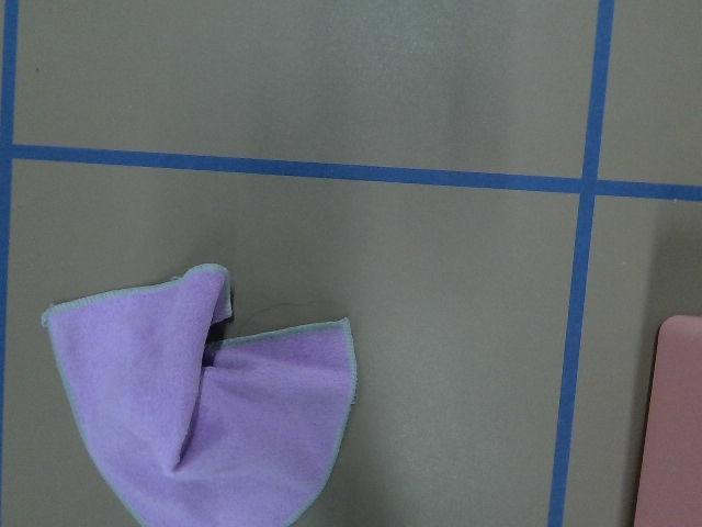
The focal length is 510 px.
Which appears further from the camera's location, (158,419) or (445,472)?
(445,472)

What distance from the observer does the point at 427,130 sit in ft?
1.09

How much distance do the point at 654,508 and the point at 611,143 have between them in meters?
0.23

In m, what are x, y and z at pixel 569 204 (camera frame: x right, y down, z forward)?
(0.141, -0.037, 0.330)

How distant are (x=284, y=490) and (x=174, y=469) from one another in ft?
0.26

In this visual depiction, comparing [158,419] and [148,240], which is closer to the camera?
[158,419]

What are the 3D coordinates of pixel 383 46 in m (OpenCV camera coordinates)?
(0.020, -0.140, 0.330)

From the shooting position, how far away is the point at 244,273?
0.34m

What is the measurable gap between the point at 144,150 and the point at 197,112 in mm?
45

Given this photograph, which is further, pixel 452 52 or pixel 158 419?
pixel 452 52

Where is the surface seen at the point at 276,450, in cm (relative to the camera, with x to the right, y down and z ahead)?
(-4.8, 11.9, 32.1)

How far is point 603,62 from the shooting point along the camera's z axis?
323 millimetres

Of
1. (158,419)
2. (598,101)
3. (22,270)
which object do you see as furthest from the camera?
(22,270)

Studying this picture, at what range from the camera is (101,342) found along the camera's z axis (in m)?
0.34

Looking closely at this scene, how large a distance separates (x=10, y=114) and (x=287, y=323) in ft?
0.78

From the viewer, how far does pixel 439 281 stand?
33.7cm

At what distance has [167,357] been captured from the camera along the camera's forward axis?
296 mm

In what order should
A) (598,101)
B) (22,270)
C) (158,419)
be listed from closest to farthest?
(158,419) < (598,101) < (22,270)

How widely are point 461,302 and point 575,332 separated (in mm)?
77

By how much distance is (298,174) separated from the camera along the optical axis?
0.34 metres

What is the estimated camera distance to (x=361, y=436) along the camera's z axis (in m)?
0.35

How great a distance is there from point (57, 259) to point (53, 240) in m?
0.01

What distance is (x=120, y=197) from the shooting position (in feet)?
1.13
